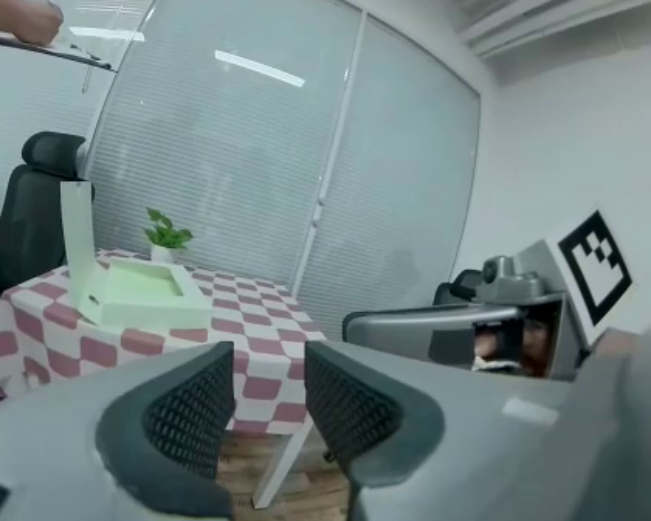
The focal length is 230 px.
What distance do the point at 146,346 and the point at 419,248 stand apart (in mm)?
1441

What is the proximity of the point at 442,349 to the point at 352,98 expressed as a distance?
1305 mm

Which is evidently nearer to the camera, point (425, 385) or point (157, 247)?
point (425, 385)

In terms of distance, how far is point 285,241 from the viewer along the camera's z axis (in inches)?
43.00

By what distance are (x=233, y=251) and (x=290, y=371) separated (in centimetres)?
66.1

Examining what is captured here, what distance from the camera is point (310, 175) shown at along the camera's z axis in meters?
1.072

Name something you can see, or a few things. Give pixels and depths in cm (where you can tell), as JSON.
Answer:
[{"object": "pale green folder", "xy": [141, 289]}, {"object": "small plant", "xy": [165, 231], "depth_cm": 71.5}, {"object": "pink-and-white chequered cloth", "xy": [258, 327], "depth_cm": 60.7}]

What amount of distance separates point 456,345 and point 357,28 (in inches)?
64.12

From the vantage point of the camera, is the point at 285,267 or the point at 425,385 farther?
the point at 285,267

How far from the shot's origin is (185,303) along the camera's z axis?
1.524 ft

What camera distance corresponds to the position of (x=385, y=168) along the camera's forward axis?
123.3cm

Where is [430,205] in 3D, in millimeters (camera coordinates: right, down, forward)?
(658, -326, 1424)

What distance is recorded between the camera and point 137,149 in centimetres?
71.7

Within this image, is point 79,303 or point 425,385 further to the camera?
point 79,303

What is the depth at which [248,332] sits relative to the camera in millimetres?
567

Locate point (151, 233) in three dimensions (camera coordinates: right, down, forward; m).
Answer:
(-0.609, -0.084, 0.673)

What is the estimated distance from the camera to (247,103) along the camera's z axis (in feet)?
2.856

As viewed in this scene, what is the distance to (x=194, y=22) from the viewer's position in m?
0.655
